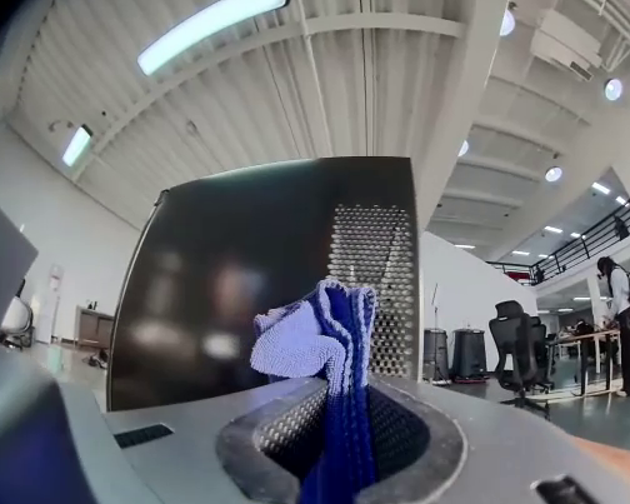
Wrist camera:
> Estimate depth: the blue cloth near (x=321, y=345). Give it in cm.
8.8 cm
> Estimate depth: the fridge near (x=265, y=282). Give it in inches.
5.9 in
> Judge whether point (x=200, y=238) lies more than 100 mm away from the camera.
yes
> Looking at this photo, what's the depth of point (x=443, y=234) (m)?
5.162 m
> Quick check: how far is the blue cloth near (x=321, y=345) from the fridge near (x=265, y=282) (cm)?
7.9 cm
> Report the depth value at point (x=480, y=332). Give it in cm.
259.8 cm
